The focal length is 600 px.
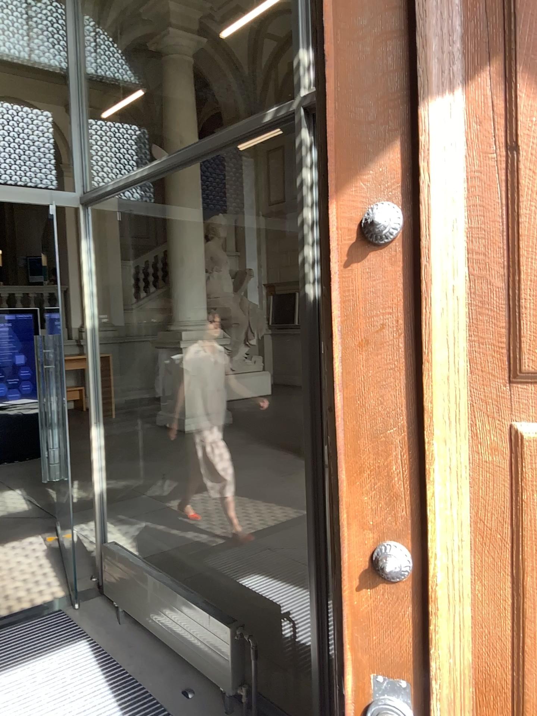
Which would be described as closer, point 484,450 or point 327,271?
point 484,450

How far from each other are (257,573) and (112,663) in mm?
1165

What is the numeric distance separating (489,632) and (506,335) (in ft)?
1.45

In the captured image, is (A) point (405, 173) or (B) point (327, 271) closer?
(A) point (405, 173)

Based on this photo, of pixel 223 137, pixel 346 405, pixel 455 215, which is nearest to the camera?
pixel 455 215

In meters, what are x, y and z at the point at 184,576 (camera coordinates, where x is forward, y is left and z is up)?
(2.97, 0.41, -1.13)

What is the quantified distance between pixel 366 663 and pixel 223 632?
5.47ft

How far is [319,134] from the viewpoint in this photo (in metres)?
0.99

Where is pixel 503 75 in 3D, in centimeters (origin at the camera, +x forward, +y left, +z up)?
(81, -32, 38)

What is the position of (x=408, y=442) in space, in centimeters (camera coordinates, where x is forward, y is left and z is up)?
(91, -22, -14)

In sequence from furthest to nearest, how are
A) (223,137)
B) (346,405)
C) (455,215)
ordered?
(223,137) → (346,405) → (455,215)

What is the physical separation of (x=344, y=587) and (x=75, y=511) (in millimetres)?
4444

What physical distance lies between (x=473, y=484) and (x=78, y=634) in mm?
2853

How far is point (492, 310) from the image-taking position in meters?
0.85

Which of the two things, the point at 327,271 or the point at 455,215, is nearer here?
the point at 455,215

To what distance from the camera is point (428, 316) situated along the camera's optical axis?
2.84ft

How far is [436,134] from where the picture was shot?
0.85 m

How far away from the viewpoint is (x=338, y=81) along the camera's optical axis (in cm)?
90

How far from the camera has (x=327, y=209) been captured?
956 mm

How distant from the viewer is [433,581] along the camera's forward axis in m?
0.89

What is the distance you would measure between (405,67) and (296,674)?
2594 millimetres

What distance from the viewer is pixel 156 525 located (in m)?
4.57

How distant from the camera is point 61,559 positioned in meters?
4.04
